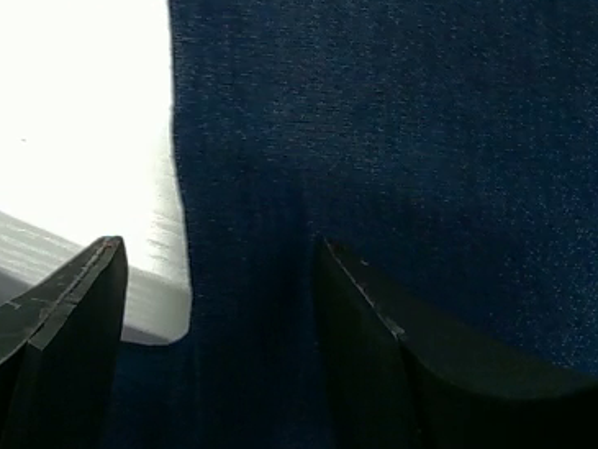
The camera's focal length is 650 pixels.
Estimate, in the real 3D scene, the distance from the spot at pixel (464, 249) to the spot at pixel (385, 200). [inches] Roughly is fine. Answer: Around 1 inch.
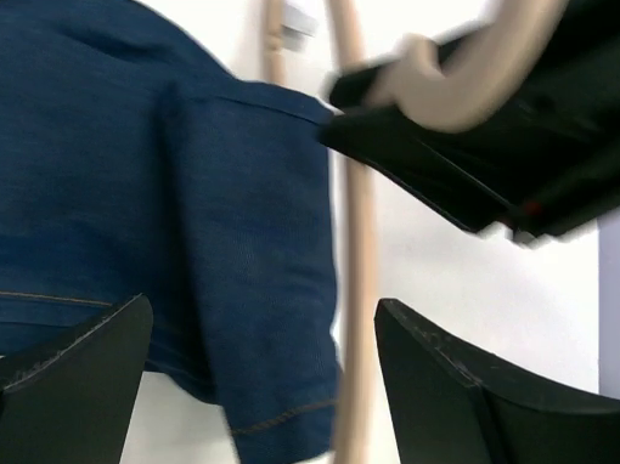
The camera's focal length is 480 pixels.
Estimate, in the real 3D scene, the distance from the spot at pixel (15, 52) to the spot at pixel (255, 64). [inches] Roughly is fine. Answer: Around 7 inches.
